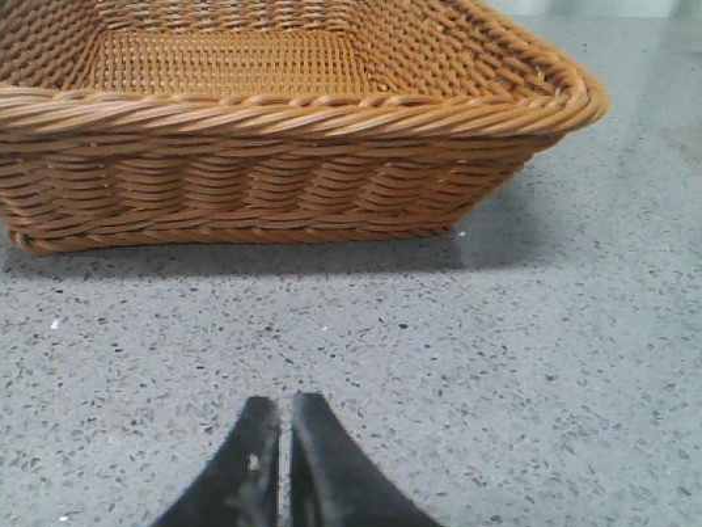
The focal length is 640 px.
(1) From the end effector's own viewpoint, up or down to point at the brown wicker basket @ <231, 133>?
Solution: Up, in its own frame.
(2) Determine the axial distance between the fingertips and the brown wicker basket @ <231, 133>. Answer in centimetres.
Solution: Something like 9.1 cm.
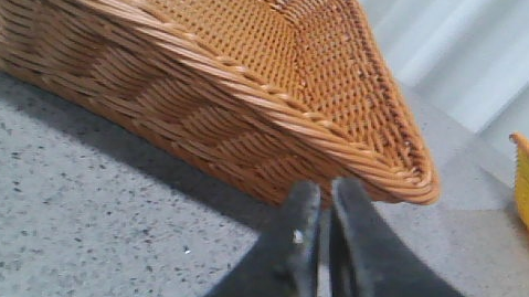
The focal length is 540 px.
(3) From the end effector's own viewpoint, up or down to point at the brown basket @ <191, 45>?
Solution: Up, in its own frame.
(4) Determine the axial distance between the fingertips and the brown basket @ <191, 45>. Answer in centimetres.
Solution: Something like 8.8 cm.
